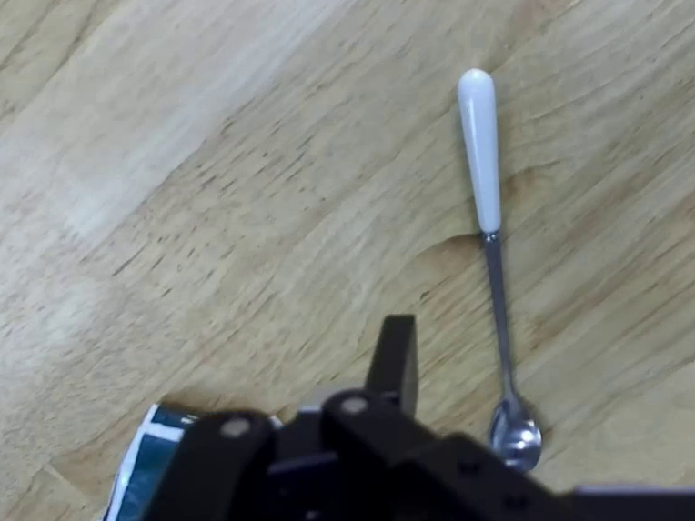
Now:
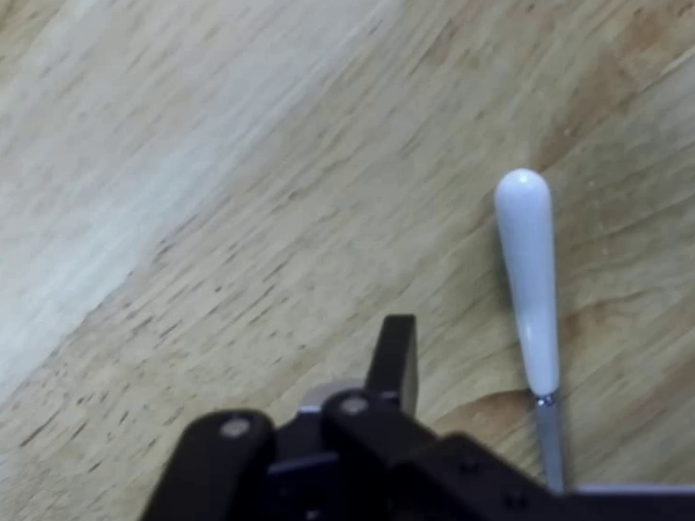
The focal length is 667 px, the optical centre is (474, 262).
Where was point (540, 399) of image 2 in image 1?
[488, 237]
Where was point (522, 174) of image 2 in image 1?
[475, 72]
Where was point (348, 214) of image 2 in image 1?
[358, 100]
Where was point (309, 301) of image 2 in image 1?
[329, 164]
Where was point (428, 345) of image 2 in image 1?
[410, 200]
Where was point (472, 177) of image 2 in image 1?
[443, 75]
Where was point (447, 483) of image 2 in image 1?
on the gripper
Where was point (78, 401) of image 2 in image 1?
[158, 239]
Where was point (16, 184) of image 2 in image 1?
[127, 74]
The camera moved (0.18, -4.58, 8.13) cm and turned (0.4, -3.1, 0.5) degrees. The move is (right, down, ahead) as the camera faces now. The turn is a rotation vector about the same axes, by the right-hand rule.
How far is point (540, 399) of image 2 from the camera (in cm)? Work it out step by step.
Match in image 1: (488, 237)
Lens distortion: small
With the camera's turn undone = (488, 237) rotated by (-0.4, 3.1, -0.5) degrees = (524, 241)
Shift in y = 241 - 399 = -158 px
Pixels from centre = 241 - 262 = -21 px
Depth = (focal length * move down - pixels from centre * move ahead) / shift = (667 * (-4.58) - (-21) * 8.13) / (-158) = (-3054.86 - (-170.73)) / (-158) = -2884.13 / (-158) = 18.3 cm
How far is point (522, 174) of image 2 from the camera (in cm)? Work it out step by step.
Match in image 1: (475, 72)
Lens distortion: small
With the camera's turn undone = (475, 72) rotated by (-0.4, 3.1, -0.5) degrees = (509, 77)
Shift in y = 77 - 174 = -97 px
Pixels from centre = 77 - 262 = -185 px
Depth = (focal length * move down - pixels from centre * move ahead) / shift = (667 * (-4.58) - (-185) * 8.13) / (-97) = (-3054.86 - (-1504.05)) / (-97) = -1550.81 / (-97) = 16.0 cm
